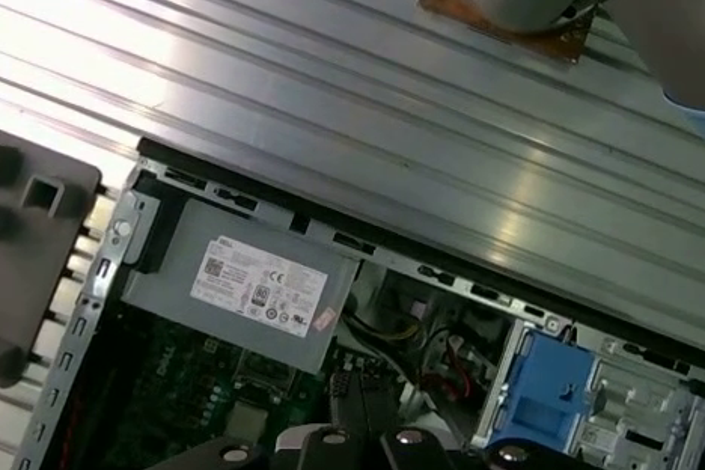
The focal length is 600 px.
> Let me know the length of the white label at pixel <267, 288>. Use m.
0.078 m
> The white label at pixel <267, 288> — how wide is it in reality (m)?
0.042 m
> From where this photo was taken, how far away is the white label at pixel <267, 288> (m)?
0.380 m
